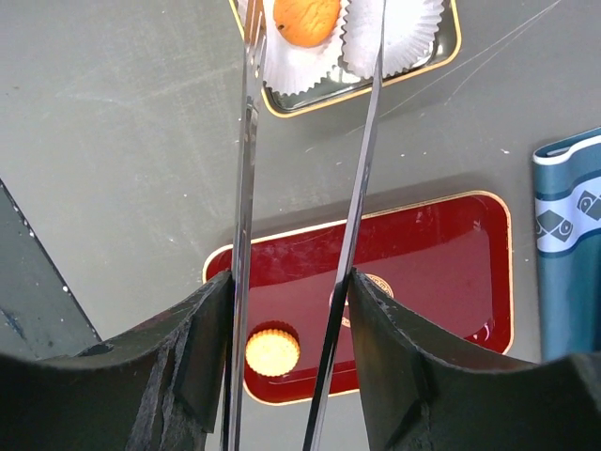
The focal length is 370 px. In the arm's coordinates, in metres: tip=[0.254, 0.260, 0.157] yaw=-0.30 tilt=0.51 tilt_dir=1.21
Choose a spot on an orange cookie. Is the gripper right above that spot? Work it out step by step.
Orange cookie: pixel (305, 23)
Going straight down, the gripper lands at: (287, 188)
Offset right in the image ~ 0.011 m
Offset up in the image ~ 0.110 m
Image right, in the arm's axes = (cos(yaw), sin(yaw)) = (cos(-0.30), sin(-0.30)) = (0.955, -0.296)
Image up, in the arm's axes = (-sin(yaw), cos(yaw)) = (0.296, 0.955)
Move = offset right * image right + offset up * image up = 0.011 * (0.955, -0.296) + 0.110 * (0.296, 0.955) = (0.043, 0.102) m
New position = tip + move = (0.254, 0.260) + (0.043, 0.102) = (0.297, 0.362) m
Distance to move = sqrt(0.043**2 + 0.102**2) = 0.111 m
Lined up (within 0.02 m)? 0.111 >= 0.02, so no
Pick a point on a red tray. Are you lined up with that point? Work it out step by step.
Red tray: pixel (441, 251)
Going straight down, the gripper lands at: (287, 188)
Offset right in the image ~ 0.127 m
Offset up in the image ~ -0.051 m
Image right, in the arm's axes = (cos(yaw), sin(yaw)) = (cos(-0.30), sin(-0.30)) = (0.955, -0.296)
Image up, in the arm's axes = (-sin(yaw), cos(yaw)) = (0.296, 0.955)
Move = offset right * image right + offset up * image up = 0.127 * (0.955, -0.296) + (-0.051) * (0.296, 0.955) = (0.106, -0.086) m
New position = tip + move = (0.254, 0.260) + (0.106, -0.086) = (0.360, 0.174) m
Distance to move = sqrt(0.106**2 + (-0.086)**2) = 0.136 m
Lined up (within 0.02 m)? 0.136 >= 0.02, so no
